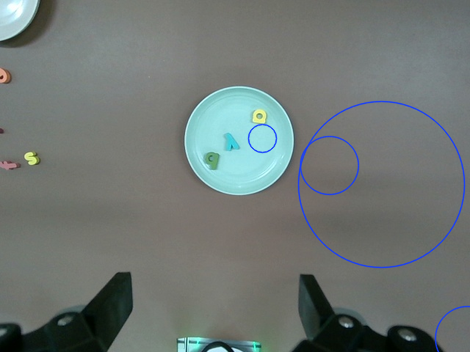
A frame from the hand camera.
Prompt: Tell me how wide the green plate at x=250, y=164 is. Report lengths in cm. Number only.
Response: 19.9

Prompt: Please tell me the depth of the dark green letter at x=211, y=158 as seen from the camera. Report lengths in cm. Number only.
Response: 54.4

